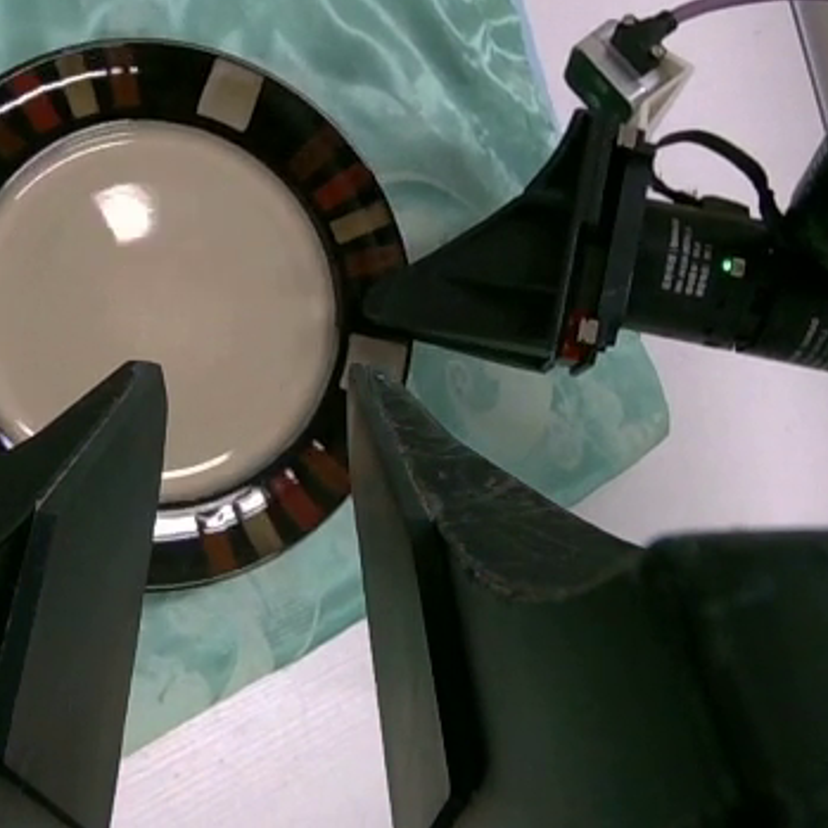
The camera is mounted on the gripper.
Question: How much left-right adjustment before the fingers are lined up with the plate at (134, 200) in m? Round it.
Answer: Close to 0.06 m left.

Question: The plate: still ahead of the fingertips after they advance 0.42 m in the direction they face? (yes/no)
Answer: no

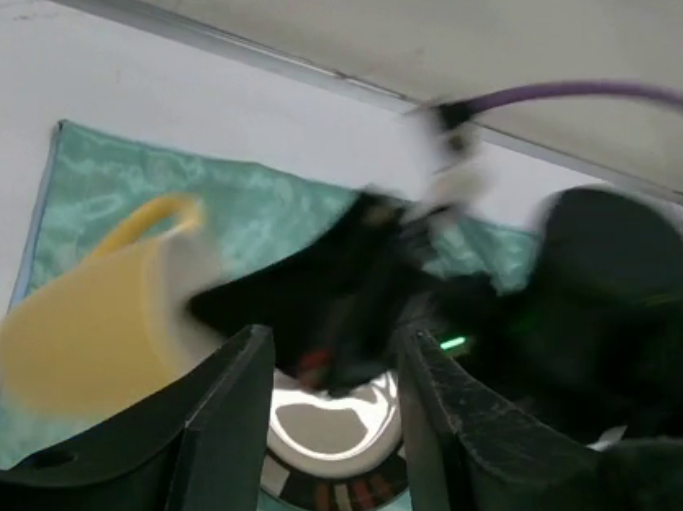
Question: How much left-right adjustment before the fingers are lined up with the yellow mug in m? Round it.
Answer: Close to 0.11 m left.

Question: The yellow mug: still ahead of the fingertips after they advance 0.1 m in the direction they face? (yes/no)
Answer: no

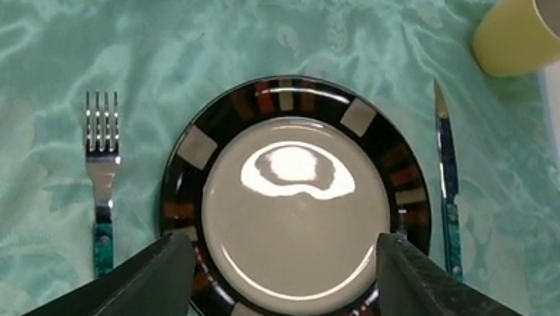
Question: How much left-right adjustment before the fingers are lined up with the cloth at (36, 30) in m? Round it.
Answer: Close to 0.19 m left.

Question: The cloth: still ahead of the fingertips after they advance 0.6 m in the direction they face? (yes/no)
Answer: no

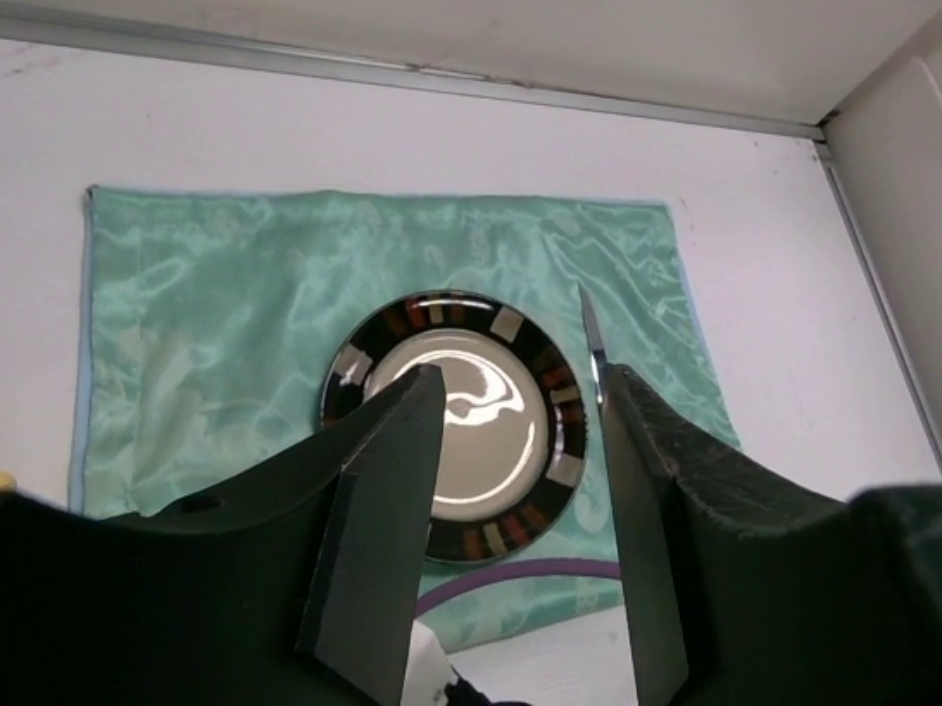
Question: How much left-right adjustment before the fingers are lined up with the mint-green cloth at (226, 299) in m? Round it.
Answer: Close to 0.24 m left.

Question: The mint-green cloth: still ahead of the fingertips after they advance 0.13 m in the direction they face? (yes/no)
Answer: yes

